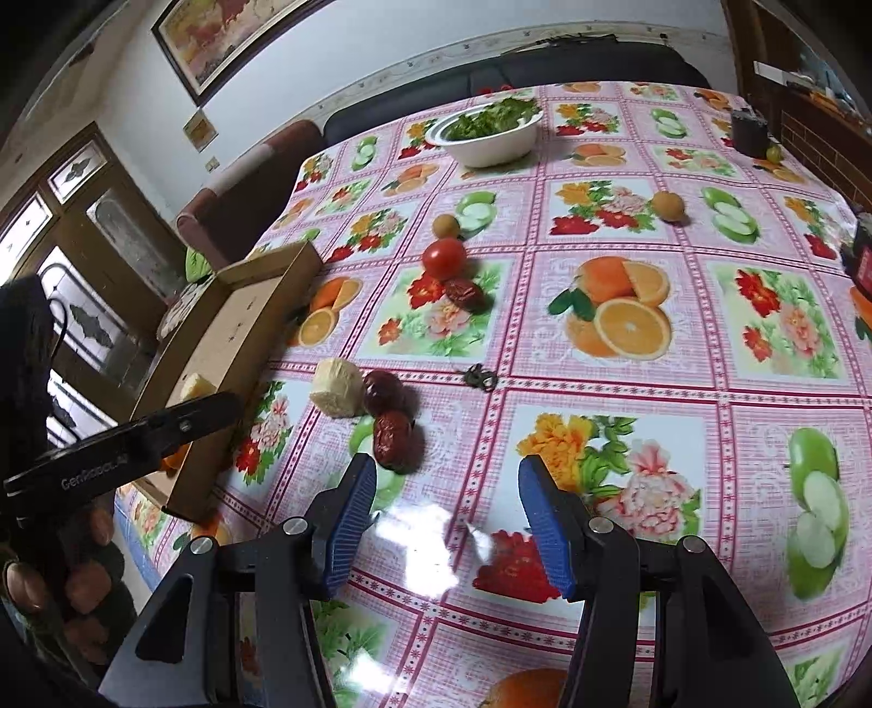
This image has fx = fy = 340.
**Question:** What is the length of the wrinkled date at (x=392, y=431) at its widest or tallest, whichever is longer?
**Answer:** I'd put the wrinkled date at (x=392, y=431) at 0.031 m.

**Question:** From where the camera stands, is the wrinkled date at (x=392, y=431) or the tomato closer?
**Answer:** The wrinkled date is closer to the camera.

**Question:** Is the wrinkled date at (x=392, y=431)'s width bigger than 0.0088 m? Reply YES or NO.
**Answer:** YES.

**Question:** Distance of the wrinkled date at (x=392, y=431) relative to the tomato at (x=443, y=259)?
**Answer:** I get 0.132 m.

